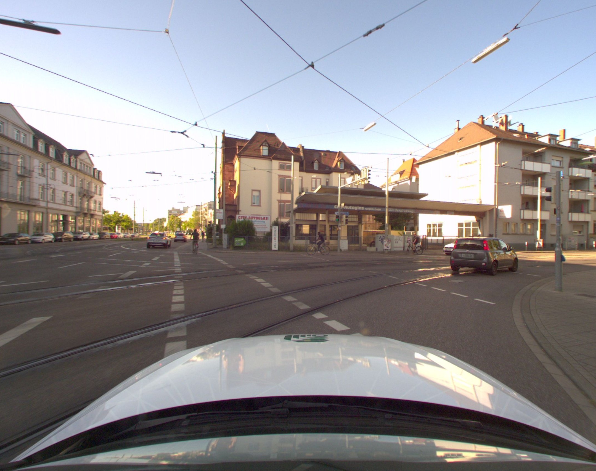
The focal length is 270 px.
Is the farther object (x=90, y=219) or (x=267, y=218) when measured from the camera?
(x=90, y=219)

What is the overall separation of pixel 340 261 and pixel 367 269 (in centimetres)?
329

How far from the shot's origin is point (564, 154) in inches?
1306

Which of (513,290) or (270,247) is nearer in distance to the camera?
(513,290)

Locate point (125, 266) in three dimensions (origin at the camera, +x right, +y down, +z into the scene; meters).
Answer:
(-7.46, 1.34, 11.71)

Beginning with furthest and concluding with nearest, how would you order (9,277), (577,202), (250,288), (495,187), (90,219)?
1. (90,219)
2. (577,202)
3. (495,187)
4. (9,277)
5. (250,288)

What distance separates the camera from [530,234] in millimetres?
31478

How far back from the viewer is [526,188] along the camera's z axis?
30624 millimetres

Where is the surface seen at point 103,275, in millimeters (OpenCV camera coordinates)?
(-6680, 1348, 9333)

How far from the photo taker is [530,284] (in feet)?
27.8

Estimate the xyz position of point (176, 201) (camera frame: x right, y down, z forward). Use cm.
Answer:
(-2698, -735, 6011)

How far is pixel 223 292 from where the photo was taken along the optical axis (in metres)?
6.71

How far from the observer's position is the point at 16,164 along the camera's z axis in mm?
37726

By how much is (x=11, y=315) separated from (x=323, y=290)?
621cm

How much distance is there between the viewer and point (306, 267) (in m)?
11.8

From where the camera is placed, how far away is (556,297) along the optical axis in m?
6.66

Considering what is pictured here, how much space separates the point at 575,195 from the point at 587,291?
37790 millimetres

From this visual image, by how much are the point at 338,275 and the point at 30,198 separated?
5182 centimetres

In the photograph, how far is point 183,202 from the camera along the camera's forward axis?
199 feet

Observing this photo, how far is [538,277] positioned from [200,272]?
41.6 ft

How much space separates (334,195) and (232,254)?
9.95 metres

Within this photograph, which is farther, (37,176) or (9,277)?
(37,176)

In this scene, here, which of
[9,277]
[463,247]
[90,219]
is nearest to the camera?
[9,277]
